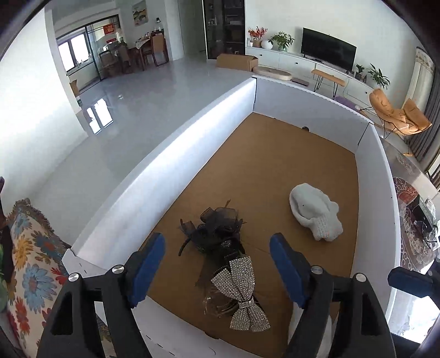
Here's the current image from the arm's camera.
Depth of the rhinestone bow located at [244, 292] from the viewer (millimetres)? 105 mm.
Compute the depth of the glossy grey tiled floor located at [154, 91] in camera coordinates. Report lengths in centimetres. 194.3 cm.
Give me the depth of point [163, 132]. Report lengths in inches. 52.5 in.
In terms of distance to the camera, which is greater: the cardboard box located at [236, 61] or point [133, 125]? The cardboard box located at [236, 61].
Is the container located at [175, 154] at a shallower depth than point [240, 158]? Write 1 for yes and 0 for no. 1
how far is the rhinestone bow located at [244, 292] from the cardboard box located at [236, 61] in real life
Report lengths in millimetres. 2922 mm.
